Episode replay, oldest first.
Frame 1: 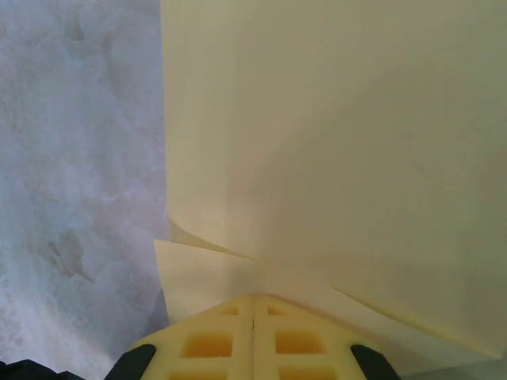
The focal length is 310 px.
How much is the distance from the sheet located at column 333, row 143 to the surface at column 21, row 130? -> roughly 170 mm
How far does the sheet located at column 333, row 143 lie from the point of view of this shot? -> roughly 70 mm
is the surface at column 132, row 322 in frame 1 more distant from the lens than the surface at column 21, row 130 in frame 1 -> no
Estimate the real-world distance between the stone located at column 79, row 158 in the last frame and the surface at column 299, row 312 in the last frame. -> roughly 114 mm
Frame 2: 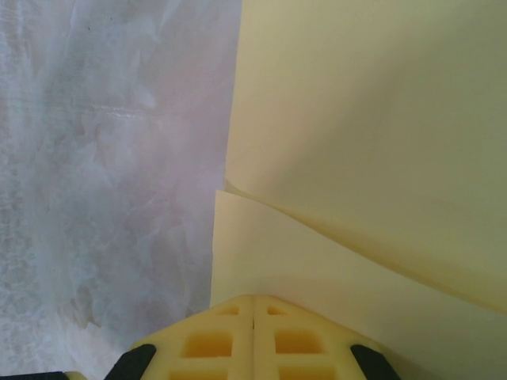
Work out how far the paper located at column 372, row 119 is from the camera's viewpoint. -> roughly 67 mm
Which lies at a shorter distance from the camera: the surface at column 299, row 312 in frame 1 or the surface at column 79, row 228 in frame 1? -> the surface at column 299, row 312 in frame 1
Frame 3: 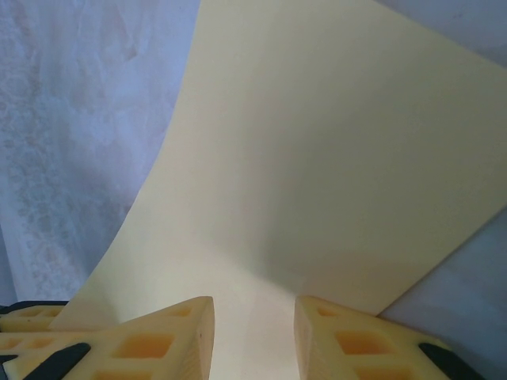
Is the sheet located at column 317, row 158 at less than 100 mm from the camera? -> yes
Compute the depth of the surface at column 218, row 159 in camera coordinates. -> roughly 104 mm
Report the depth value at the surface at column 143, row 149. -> roughly 137 mm
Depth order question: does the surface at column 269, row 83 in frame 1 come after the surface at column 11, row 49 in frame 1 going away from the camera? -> no
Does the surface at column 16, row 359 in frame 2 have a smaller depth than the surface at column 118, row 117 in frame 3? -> no
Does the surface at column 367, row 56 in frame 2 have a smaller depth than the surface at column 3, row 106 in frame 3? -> yes
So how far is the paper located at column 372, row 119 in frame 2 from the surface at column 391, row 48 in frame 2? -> roughly 15 mm
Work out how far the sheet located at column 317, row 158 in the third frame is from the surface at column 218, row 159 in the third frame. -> roughly 38 mm
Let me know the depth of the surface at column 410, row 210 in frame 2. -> roughly 63 mm
